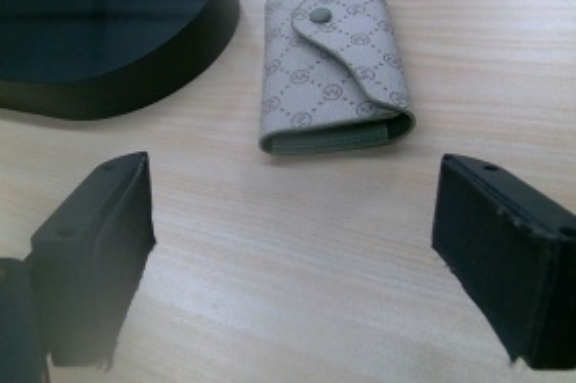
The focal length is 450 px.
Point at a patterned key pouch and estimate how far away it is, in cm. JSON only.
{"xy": [337, 62], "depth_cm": 19.8}
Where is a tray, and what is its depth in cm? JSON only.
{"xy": [76, 82], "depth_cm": 22.8}
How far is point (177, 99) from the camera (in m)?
0.244
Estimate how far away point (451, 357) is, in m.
0.137
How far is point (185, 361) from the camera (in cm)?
15.6
